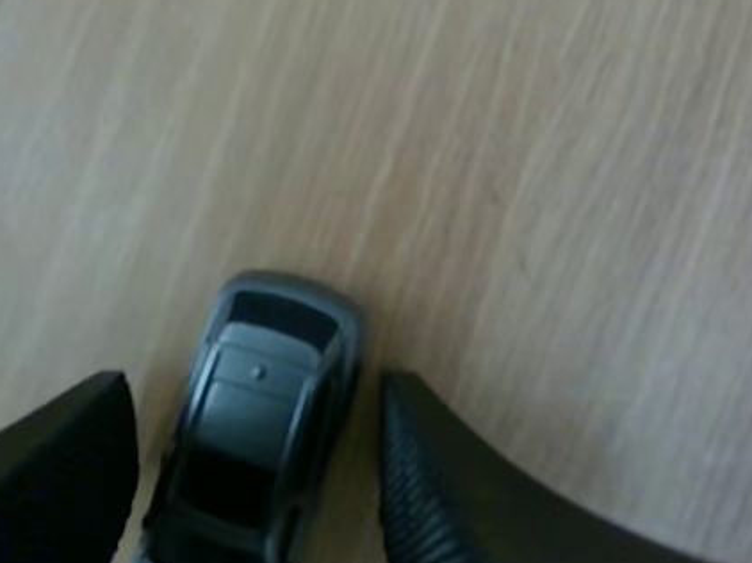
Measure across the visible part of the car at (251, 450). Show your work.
Physical size ≈ 2.5 cm
Edge pixels: (176, 427), (322, 473)
Size in pixels = √((322 - 176)² + (473 - 427)²) = 153 px
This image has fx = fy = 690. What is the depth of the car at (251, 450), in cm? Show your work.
Depth = focal length × physical size / size in pixels = 690 × 2.5 / 153 = 11.3 cm
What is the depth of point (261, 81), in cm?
13.0
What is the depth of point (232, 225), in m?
0.13
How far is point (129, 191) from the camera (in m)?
0.13
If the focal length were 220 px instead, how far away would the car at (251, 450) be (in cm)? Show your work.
Depth = focal length × physical size / size in pixels = 220 × 2.5 / 153 = 3.6 cm
